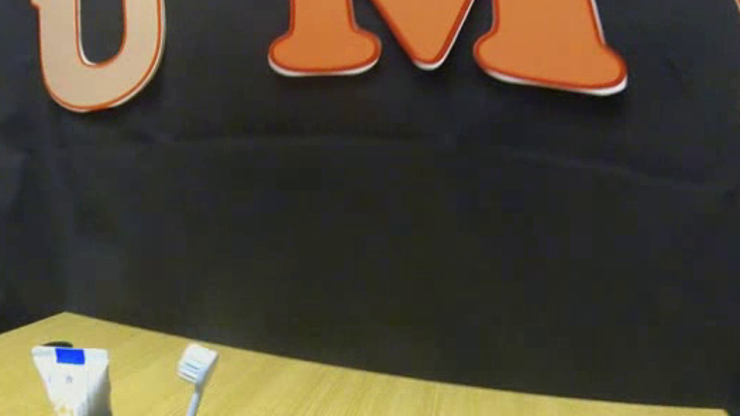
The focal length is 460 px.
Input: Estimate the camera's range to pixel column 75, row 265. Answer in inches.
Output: Approximately 23 inches
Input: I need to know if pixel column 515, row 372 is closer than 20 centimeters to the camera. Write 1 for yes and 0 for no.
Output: 0
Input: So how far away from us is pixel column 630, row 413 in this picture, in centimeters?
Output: Approximately 45 centimeters
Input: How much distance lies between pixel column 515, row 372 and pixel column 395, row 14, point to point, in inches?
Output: Approximately 18 inches
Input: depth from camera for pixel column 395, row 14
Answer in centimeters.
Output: Approximately 40 centimeters
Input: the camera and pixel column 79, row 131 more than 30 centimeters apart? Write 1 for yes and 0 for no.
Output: 1
